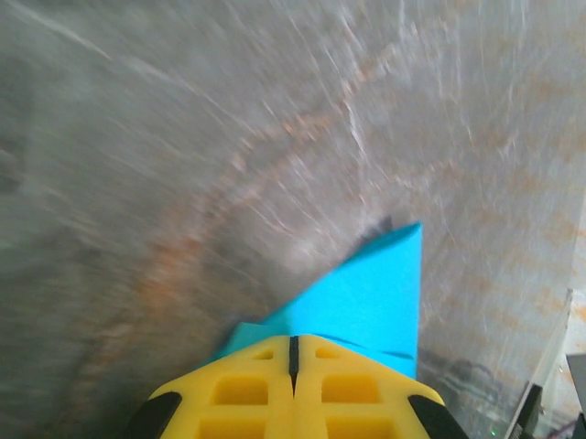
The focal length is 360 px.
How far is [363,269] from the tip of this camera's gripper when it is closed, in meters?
0.034

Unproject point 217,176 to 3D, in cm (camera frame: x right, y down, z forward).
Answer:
(-1.4, -0.9, 7.1)

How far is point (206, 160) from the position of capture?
0.227 ft

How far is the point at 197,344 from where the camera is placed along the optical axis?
75mm

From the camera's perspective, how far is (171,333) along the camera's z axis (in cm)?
7.1

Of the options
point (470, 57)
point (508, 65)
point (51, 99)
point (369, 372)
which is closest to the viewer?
point (51, 99)

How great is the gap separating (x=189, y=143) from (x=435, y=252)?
12.4cm

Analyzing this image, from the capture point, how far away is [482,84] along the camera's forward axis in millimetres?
159

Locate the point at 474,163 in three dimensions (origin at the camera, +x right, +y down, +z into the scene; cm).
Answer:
(8.8, -2.7, 16.9)

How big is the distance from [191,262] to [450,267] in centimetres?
14.1

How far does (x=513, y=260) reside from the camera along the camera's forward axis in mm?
259

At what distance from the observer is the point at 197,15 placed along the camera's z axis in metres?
0.063

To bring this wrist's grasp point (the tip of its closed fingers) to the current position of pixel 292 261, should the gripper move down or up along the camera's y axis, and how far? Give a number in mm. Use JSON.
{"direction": "up", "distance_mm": 24}

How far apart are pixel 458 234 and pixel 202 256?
0.139 m

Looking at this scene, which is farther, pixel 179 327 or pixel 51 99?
pixel 179 327

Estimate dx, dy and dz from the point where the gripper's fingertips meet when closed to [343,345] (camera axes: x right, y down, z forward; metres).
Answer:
(0.016, 0.004, 0.017)

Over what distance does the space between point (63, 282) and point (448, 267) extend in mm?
159

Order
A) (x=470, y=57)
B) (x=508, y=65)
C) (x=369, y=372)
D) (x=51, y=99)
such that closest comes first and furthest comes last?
(x=51, y=99)
(x=369, y=372)
(x=470, y=57)
(x=508, y=65)

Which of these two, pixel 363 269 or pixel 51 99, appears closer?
pixel 51 99

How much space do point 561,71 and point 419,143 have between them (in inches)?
8.50

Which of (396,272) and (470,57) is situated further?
(470,57)

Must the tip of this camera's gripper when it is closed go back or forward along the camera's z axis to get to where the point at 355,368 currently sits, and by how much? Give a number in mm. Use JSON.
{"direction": "back", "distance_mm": 21}

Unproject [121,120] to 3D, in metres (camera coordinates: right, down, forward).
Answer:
(-0.027, -0.016, 0.057)

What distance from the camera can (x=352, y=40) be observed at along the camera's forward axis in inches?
3.64

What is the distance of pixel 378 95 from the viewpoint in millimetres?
105

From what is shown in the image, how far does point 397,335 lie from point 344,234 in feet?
0.167

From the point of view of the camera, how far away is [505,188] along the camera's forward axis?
0.698 feet
